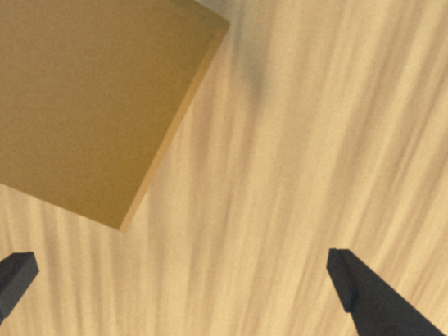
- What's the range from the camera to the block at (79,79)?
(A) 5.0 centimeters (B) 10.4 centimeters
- (A) 5.0 centimeters
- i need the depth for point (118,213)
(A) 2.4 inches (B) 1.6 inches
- (A) 2.4 inches
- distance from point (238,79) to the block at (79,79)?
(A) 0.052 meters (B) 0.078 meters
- (A) 0.052 meters
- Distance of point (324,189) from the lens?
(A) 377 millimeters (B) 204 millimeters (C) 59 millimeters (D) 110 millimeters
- (D) 110 millimeters
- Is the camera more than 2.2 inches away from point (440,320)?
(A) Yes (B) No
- (A) Yes
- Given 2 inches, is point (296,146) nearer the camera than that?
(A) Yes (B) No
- (B) No
